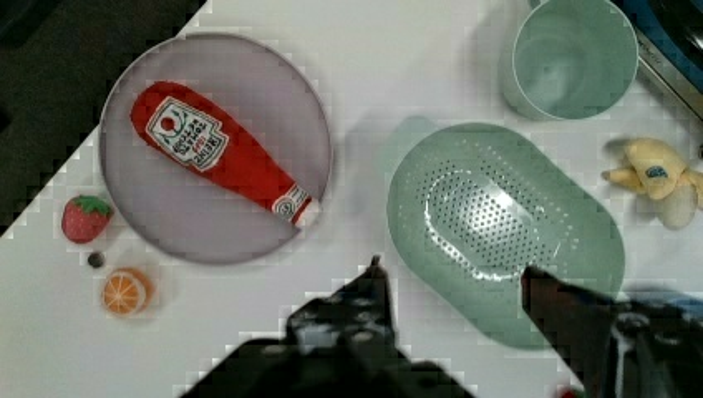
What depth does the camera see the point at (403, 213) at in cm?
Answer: 55 cm.
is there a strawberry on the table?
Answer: yes, there's a small red strawberry on the table.
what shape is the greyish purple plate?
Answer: the plate is round.
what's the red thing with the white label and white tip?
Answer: a toy ketchup bottle
